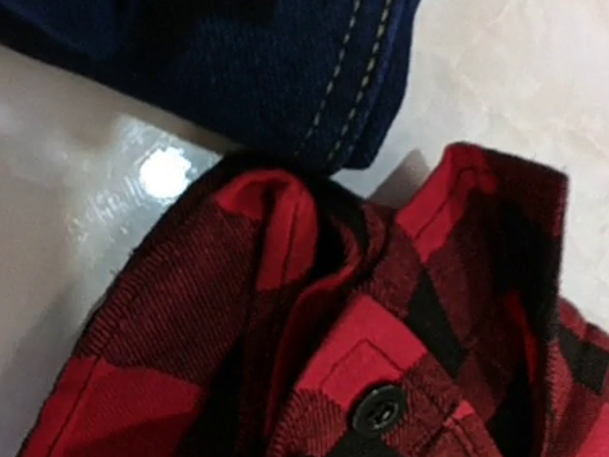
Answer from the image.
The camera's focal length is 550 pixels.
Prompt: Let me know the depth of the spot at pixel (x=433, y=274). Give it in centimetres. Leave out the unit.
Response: 12.4

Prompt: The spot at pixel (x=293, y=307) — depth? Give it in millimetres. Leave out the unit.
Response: 107

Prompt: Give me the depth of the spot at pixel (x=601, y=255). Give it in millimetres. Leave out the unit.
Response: 173

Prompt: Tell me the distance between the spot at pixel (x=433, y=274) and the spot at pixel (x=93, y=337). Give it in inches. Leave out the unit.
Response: 3.0

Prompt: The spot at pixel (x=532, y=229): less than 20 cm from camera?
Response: Yes

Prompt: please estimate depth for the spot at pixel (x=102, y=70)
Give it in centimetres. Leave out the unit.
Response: 9.5

